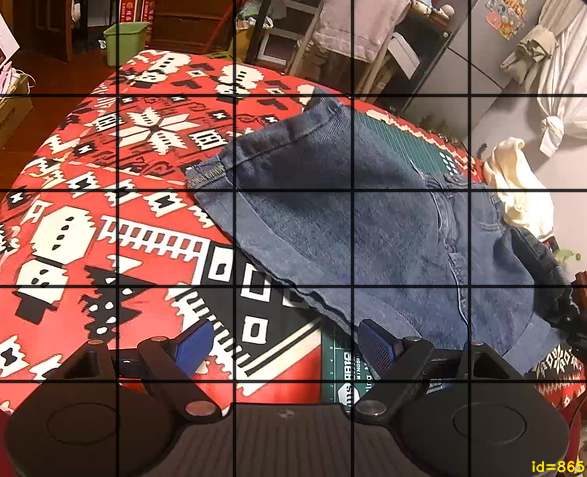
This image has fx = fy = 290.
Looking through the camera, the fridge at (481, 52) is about 44.5 inches away.
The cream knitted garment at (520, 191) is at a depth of 17.5 inches.
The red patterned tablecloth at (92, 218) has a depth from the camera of 8.3 inches.
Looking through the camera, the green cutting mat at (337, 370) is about 8.2 inches away.
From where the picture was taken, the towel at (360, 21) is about 34.9 inches away.
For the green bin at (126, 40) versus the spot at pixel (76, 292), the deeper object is the green bin at (126, 40).
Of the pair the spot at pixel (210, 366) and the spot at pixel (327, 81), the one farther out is the spot at pixel (327, 81).
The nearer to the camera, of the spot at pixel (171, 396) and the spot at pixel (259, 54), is the spot at pixel (171, 396).
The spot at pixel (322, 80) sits 62.0 inches from the camera.
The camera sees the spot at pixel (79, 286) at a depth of 6.9 inches.
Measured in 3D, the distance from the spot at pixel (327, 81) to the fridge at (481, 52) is 38.4 inches.
